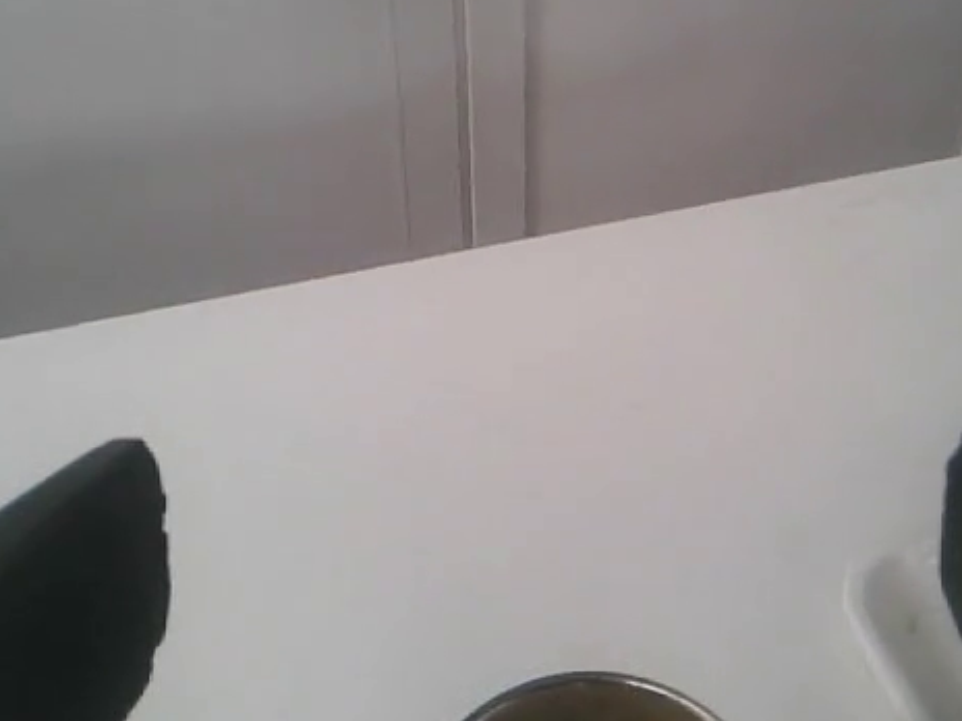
Compute the x-y correction (tool frame, no approach) needed to point the gripper at the small steel cup at <606, 711>.
a) 0.012 m to the right, 0.091 m up
b) 0.012 m to the right, 0.091 m down
b) 0.012 m to the right, 0.091 m down
Along the gripper's pointing direction, how far is the fingertip plane from the small steel cup at <606, 711>?
a) 0.274 m
b) 0.060 m
c) 0.129 m
b) 0.060 m
